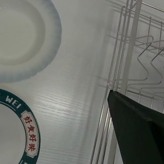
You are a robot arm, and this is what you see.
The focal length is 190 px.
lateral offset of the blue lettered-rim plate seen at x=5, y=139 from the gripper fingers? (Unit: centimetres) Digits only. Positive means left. 8.0
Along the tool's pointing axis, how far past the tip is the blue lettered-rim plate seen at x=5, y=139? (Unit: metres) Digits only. 0.035
